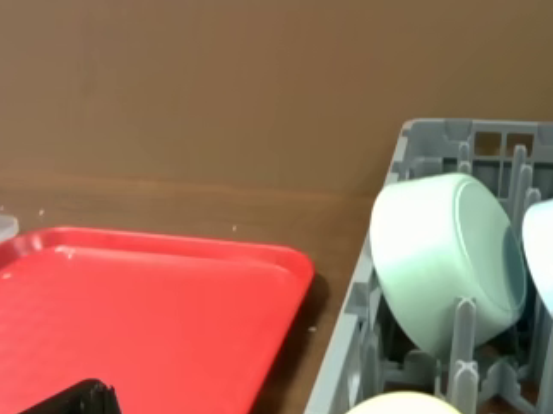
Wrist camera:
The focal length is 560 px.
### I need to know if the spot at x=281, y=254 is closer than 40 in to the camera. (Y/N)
Y

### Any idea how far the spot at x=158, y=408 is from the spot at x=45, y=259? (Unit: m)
0.25 m

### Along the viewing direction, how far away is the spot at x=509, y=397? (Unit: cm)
32 cm

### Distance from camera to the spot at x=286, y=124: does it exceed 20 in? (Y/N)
Y

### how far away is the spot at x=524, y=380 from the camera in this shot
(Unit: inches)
13 in

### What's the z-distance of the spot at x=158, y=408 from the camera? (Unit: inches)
14 in

